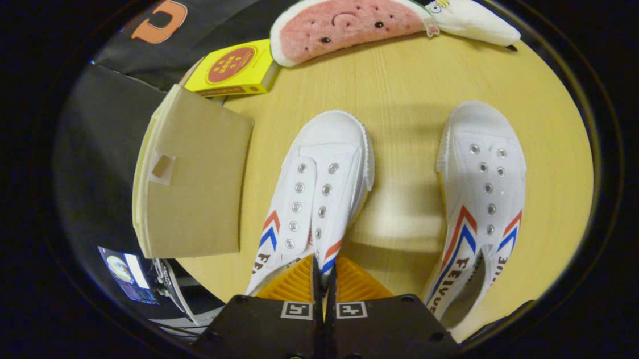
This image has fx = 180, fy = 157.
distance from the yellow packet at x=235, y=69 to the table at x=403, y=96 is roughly 32.5 cm
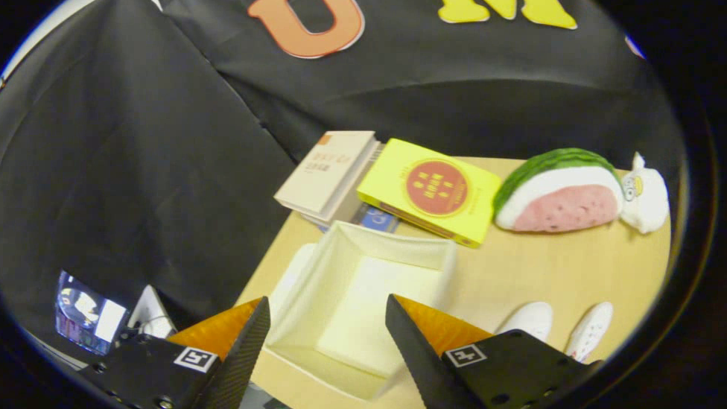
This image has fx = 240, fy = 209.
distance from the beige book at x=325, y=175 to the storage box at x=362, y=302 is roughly 31.1 cm
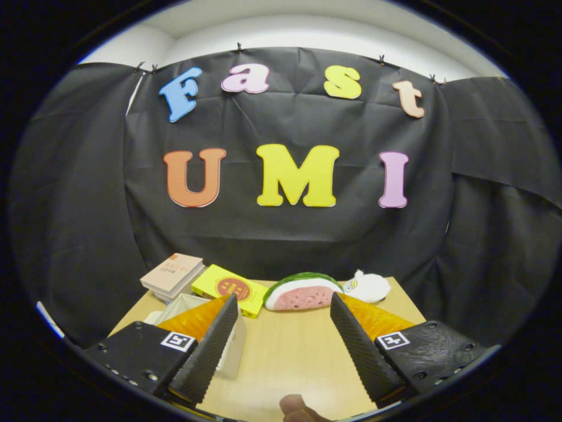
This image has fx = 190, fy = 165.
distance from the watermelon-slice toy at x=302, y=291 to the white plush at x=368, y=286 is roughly 24.5 cm
